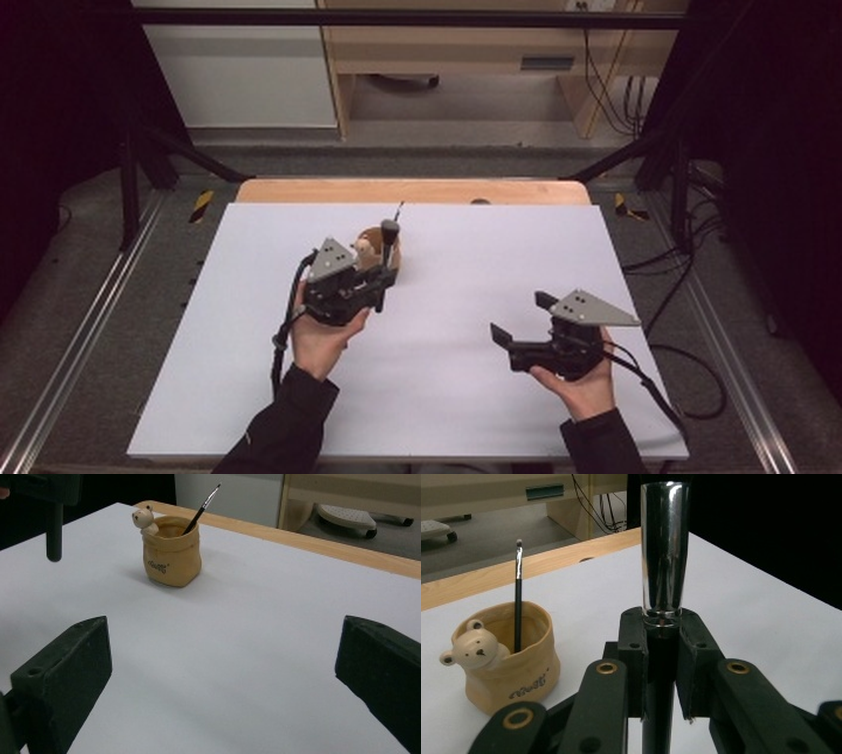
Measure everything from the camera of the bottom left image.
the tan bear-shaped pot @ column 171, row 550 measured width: 8 cm
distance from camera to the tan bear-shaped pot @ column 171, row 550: 33 cm
